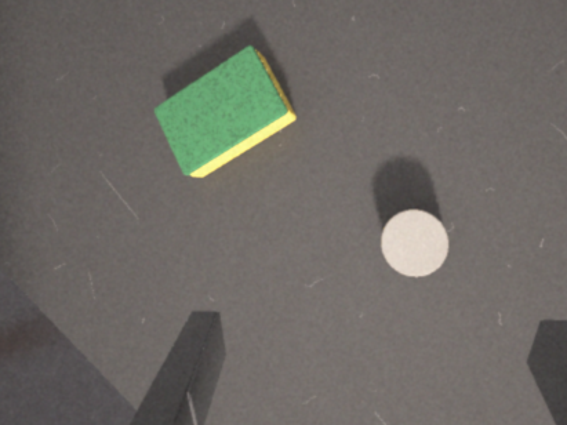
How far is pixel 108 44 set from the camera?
390 mm

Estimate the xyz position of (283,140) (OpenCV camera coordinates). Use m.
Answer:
(0.003, -0.061, 0.329)

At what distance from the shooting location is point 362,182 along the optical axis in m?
0.306

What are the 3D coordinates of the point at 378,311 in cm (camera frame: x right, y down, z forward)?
(7.6, 7.5, 30.3)

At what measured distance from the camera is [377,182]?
30.2 centimetres

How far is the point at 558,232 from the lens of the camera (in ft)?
0.844

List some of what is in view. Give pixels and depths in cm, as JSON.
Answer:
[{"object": "cylinder", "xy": [414, 243], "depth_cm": 26.5}, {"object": "sponge", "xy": [224, 113], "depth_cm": 32.0}]

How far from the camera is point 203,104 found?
32.6 centimetres

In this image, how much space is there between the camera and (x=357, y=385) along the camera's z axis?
1.017 ft

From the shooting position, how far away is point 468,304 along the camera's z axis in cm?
28.0

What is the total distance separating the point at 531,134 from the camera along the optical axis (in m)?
0.261
